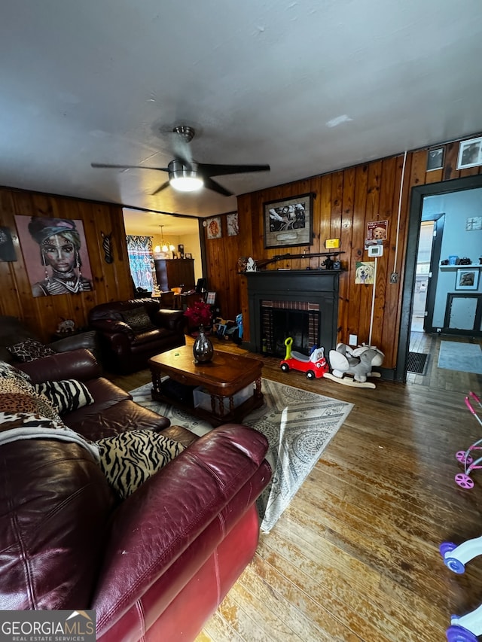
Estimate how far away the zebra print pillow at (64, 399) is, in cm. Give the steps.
Edges: (35, 384), (93, 401)
Actual size ≈ 40.5 cm
Size in the image = √((93 - 35)² + (401 - 384)²) = 60 px
Focal length ≈ 260 px
Depth = focal length × actual size / size in the image = 260 × 40.5 / 60 = 175.5 cm
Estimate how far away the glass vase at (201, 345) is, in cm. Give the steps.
Edges: (202, 325), (202, 364)
Actual size ≈ 35.0 cm
Size in the image = 364 - 325 = 39 px
Depth = focal length × actual size / size in the image = 260 × 35.0 / 39 = 233.3 cm
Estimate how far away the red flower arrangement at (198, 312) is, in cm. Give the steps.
Edges: (184, 314), (212, 314)
Actual size ≈ 26.5 cm
Size in the image = 212 - 184 = 28 px
Depth = focal length × actual size / size in the image = 260 × 26.5 / 28 = 246.1 cm
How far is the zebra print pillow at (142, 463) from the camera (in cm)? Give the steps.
Edges: (117, 494), (179, 442)
Actual size ≈ 33.5 cm
Size in the image = √((179 - 117)² + (494 - 442)²) = 81 px
Depth = focal length × actual size / size in the image = 260 × 33.5 / 81 = 107.5 cm
